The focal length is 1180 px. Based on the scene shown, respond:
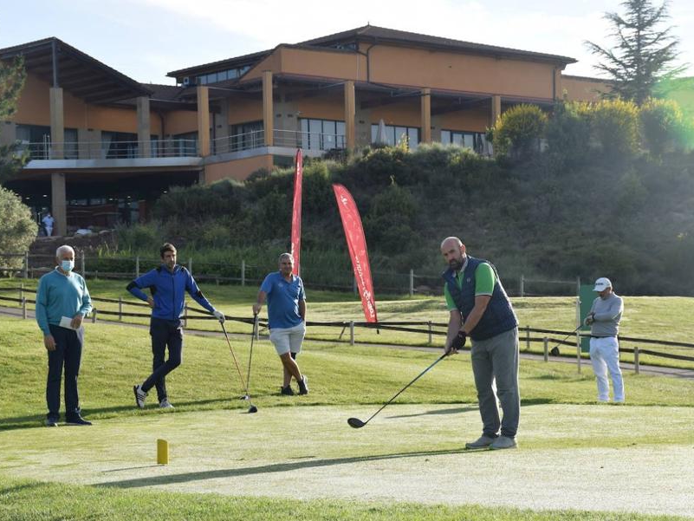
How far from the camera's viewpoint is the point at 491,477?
846cm

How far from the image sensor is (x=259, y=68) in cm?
6184

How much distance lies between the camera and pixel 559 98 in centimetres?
7293

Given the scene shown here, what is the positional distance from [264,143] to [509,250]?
15.6 metres

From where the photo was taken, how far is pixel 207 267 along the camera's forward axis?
4820cm

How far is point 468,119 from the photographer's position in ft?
242

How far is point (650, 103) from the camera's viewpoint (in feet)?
210

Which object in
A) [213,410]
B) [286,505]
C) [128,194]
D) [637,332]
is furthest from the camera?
[128,194]

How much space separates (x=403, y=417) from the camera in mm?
14116

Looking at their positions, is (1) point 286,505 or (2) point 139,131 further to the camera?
(2) point 139,131

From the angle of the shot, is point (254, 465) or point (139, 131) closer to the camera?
point (254, 465)

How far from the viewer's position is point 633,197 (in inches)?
2254

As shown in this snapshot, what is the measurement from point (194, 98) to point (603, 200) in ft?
77.7

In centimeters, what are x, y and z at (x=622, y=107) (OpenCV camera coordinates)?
(1469, -818, 6306)

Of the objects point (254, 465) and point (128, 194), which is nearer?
point (254, 465)

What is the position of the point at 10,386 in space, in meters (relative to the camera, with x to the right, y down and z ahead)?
(-4.89, 1.83, 17.15)

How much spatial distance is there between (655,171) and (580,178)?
3754 mm

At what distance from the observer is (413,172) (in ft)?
198

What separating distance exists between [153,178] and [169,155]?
93.5 inches

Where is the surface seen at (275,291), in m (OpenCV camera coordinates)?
(-0.99, 0.43, 16.20)

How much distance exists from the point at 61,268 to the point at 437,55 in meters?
55.6

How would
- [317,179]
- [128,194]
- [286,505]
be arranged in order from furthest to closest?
[128,194]
[317,179]
[286,505]

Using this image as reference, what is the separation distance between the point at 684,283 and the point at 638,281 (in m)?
2.29
